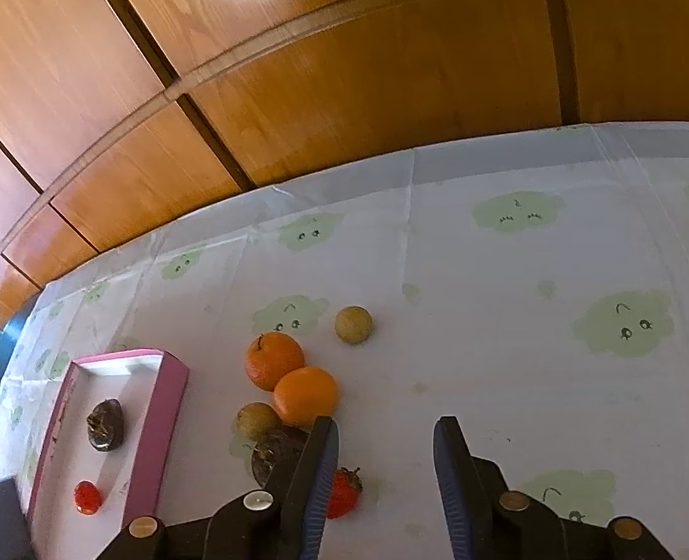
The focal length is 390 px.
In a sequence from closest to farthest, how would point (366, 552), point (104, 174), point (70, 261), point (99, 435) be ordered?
point (366, 552) < point (99, 435) < point (104, 174) < point (70, 261)

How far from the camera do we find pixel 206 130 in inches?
16.37

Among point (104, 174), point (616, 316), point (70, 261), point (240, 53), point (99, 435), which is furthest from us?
point (70, 261)

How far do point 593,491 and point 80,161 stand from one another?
0.671 metres

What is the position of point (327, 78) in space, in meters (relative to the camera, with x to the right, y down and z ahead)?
(-0.021, -0.201, 0.348)

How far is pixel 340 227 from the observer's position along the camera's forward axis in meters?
0.335

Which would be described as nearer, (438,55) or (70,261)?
(438,55)

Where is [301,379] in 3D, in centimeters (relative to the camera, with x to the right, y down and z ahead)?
(-2.6, 5.8, 22.1)

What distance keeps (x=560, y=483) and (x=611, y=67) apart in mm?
359

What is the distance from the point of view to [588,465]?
0.481 feet

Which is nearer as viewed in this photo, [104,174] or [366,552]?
[366,552]

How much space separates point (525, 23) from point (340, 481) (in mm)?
379

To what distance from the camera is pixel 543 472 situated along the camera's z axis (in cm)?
15.5

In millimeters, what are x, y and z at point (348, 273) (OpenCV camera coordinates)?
(3, -5, 297)

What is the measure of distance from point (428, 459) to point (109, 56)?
1.646 feet

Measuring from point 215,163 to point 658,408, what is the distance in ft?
1.621

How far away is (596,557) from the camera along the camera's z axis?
0.052 m

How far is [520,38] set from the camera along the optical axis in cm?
27.2

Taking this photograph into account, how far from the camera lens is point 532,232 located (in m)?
0.250

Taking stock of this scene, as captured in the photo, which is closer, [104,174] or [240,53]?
[240,53]

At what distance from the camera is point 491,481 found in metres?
0.079

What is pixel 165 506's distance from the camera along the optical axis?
0.229 meters

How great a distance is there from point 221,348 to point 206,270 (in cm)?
11.1
